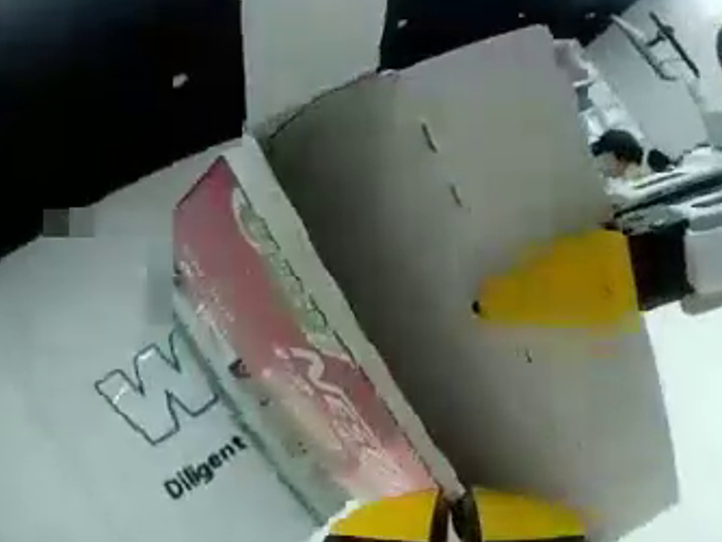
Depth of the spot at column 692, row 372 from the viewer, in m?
Roughly 0.410 metres from the viewpoint.
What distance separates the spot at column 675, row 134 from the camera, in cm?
379.4 centimetres or so.
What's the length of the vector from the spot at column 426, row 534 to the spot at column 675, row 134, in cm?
Roughly 512.2 centimetres.
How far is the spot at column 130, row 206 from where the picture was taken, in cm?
Close to 257.6 centimetres.
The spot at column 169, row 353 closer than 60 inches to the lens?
No
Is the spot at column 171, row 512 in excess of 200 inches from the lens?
No
